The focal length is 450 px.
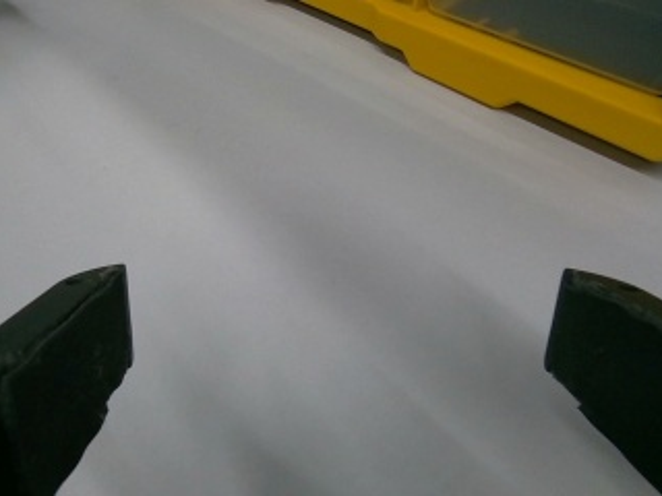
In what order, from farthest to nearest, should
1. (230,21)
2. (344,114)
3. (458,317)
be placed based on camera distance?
(230,21)
(344,114)
(458,317)

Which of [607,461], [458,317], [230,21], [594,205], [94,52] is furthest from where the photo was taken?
[230,21]

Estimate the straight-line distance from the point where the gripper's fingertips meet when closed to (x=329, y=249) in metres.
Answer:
0.06

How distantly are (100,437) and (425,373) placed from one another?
0.317 ft

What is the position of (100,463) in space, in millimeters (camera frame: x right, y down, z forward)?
(-63, 59, 118)

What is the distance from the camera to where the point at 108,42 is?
261 millimetres

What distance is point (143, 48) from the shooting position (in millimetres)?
256

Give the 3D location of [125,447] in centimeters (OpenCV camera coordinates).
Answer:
(-5.8, 5.6, 12.1)

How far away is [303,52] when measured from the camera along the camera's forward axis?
0.25m

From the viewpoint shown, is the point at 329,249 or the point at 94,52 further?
the point at 94,52

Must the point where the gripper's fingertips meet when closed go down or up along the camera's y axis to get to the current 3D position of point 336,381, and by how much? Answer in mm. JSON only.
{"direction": "down", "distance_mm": 34}

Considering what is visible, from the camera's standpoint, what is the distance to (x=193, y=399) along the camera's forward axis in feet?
0.43

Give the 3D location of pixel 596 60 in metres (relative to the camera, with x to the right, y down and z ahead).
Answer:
(0.108, -0.077, 0.192)

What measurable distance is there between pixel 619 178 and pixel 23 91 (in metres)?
0.29

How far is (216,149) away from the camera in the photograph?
0.656ft

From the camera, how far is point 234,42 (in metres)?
0.26

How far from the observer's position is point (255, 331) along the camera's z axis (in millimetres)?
145

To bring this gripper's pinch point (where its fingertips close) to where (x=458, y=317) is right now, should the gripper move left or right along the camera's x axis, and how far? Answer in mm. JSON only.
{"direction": "right", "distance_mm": 42}

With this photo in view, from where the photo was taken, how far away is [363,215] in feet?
0.58

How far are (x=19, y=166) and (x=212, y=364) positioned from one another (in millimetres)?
139

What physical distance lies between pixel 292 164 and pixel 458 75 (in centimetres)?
9.4

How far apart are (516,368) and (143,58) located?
0.798 feet

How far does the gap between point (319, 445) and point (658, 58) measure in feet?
0.61

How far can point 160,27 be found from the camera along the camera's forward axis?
0.27 meters

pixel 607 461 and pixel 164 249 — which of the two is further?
pixel 164 249

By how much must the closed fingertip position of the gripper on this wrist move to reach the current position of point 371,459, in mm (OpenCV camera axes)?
(12, 51, 11)

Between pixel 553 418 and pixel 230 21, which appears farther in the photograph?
pixel 230 21
